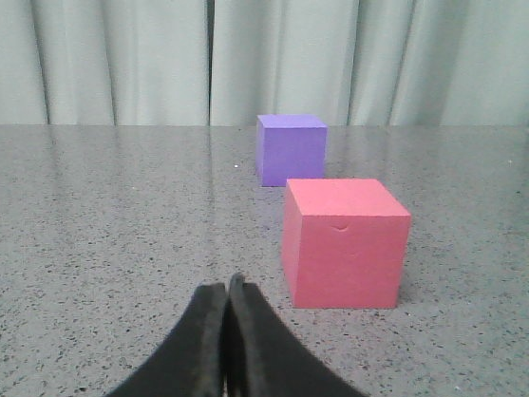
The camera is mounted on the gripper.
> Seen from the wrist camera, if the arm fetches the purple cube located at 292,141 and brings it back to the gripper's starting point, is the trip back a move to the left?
yes
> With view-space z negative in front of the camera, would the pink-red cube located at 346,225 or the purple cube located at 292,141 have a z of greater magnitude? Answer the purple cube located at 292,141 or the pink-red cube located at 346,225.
the purple cube
